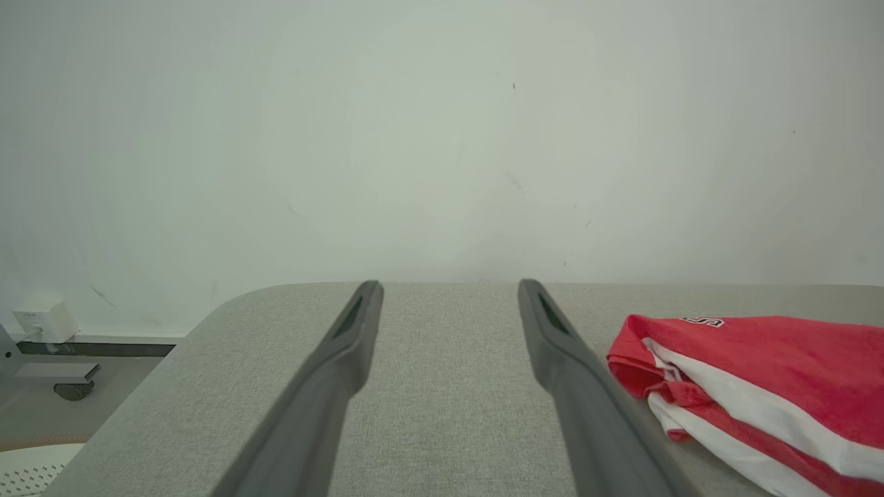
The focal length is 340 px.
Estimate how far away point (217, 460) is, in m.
0.221
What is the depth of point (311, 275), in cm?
70.4
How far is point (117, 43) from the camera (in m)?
0.519
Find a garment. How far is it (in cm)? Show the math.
Location: (760, 385)
Opposite edges: (745, 475), (747, 317)
Size in pixels = sqrt((747 - 745)^2 + (475 - 317)^2) = 158 px
Real size ≈ 10.3 cm
Distance from the camera = focal length * real size / size in pixels = 340 * 10.3 / 158 = 22.2 cm
